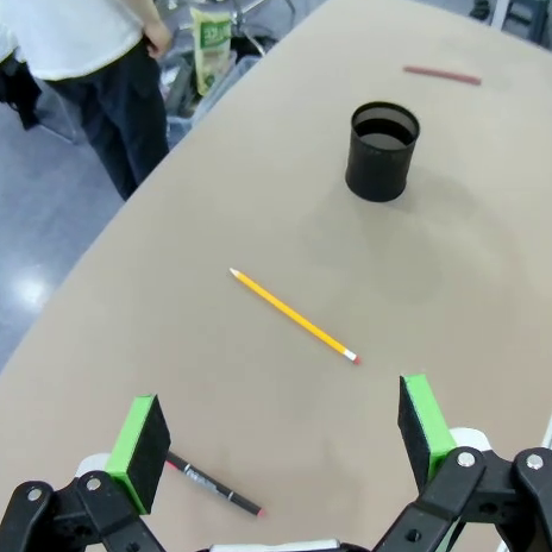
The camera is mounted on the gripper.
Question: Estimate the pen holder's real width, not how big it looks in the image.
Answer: It measures about 7.4 cm.

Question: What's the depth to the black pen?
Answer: Depth: 39.3 cm.

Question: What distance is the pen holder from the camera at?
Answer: Estimated at 45.8 cm.

